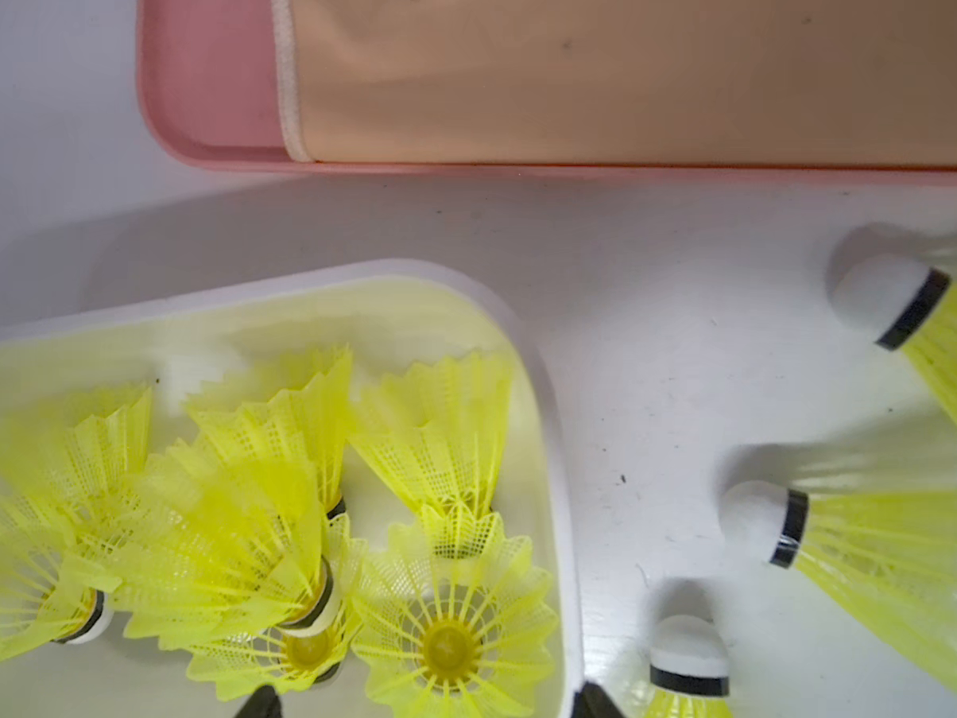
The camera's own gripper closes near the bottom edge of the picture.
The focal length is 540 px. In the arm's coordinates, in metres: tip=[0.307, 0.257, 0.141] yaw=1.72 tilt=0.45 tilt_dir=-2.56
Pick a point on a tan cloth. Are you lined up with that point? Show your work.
Tan cloth: pixel (647, 59)
Spot straight below the gripper: (466, 571)
Gap right in the picture ≈ 0.055 m
Gap up in the picture ≈ 0.160 m
Picture right, in the arm's axes = (cos(yaw), sin(yaw)) = (cos(1.72), sin(1.72)) = (-0.149, 0.989)
Picture up, in the arm's axes = (-sin(yaw), cos(yaw)) = (-0.989, -0.149)
Move = gap right * picture right + gap up * picture up = 0.055 * (-0.149, 0.989) + 0.160 * (-0.989, -0.149) = (-0.166, 0.031) m
New position = tip + move = (0.307, 0.257) + (-0.166, 0.031) = (0.141, 0.288) m
Distance to move = sqrt((-0.166)^2 + 0.031^2) = 0.169 m
Lined up (within 0.02 m)? 0.169 >= 0.02, so no
